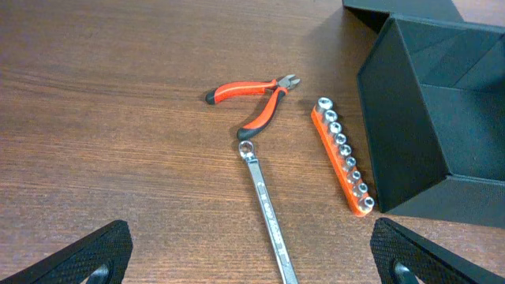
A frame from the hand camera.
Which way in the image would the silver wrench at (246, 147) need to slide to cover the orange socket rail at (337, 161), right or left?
right
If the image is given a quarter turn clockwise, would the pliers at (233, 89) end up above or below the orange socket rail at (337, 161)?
above
